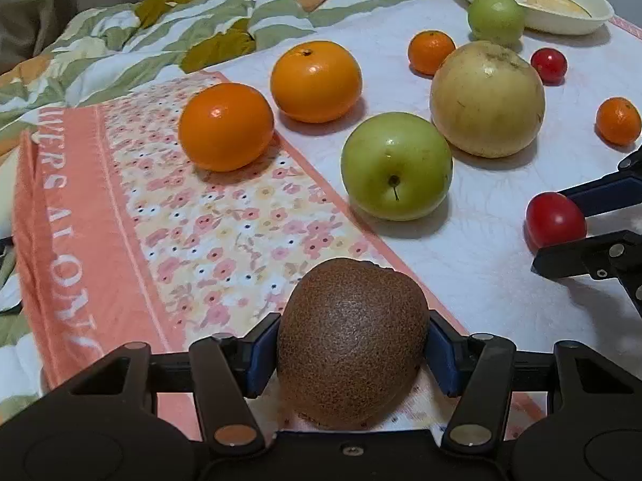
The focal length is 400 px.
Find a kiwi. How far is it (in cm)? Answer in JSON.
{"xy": [354, 319], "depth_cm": 12.5}
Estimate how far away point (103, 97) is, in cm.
61.4
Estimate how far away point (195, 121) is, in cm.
20.4
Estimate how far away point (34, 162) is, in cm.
23.1
